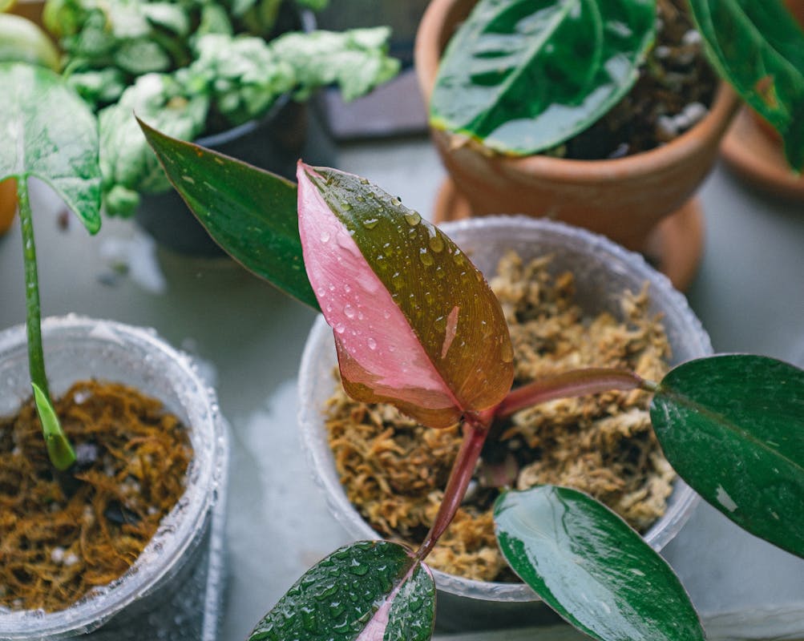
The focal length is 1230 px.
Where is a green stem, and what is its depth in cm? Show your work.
Pixel: (34, 340)
Endpoints: (19, 179), (55, 467)
Size in pixels = √((55 - 19)² + (467 - 179)²) = 290 px
Actual size ≈ 7.8 cm
Depth = focal length · actual size / size in pixels = 1230 · 7.8 / 290 = 33.1 cm
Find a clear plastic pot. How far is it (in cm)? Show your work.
Pixel: (591, 296)
Endpoints: (376, 538), (608, 242)
Size in pixels = √((608 - 376)² + (538 - 242)²) = 376 px
Actual size ≈ 11.8 cm
Depth = focal length · actual size / size in pixels = 1230 · 11.8 / 376 = 38.6 cm
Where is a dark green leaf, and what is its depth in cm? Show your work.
Pixel: (240, 210)
Endpoints: (140, 122), (317, 303)
Size in pixels = √((317 - 140)² + (303 - 122)²) = 253 px
Actual size ≈ 6.6 cm
Depth = focal length · actual size / size in pixels = 1230 · 6.6 / 253 = 32.1 cm
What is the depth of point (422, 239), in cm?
28.8
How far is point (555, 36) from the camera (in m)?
0.403
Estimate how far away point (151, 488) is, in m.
0.362
